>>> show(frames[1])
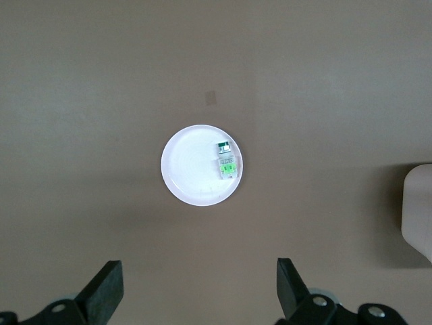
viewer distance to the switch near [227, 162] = 0.576 m
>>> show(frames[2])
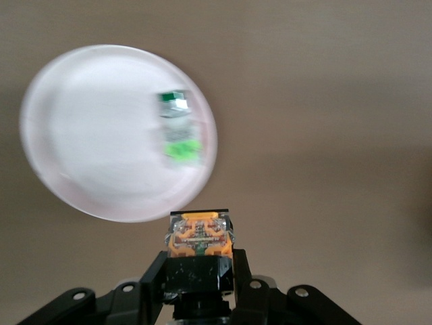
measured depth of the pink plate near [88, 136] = 0.271 m
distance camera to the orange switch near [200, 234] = 0.151 m
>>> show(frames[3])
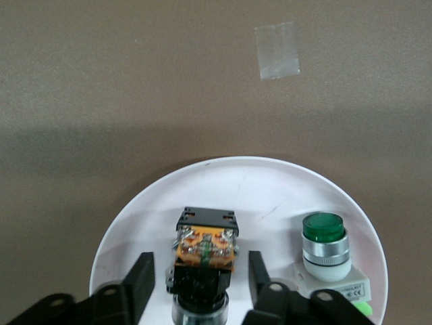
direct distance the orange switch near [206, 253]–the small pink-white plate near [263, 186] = 0.052 m
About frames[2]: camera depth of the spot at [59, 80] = 0.246 m
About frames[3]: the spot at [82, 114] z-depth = 0.155 m
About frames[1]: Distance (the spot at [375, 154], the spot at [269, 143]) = 0.242 m
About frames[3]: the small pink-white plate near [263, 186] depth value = 0.160 m
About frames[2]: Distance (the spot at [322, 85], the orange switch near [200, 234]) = 0.223 m
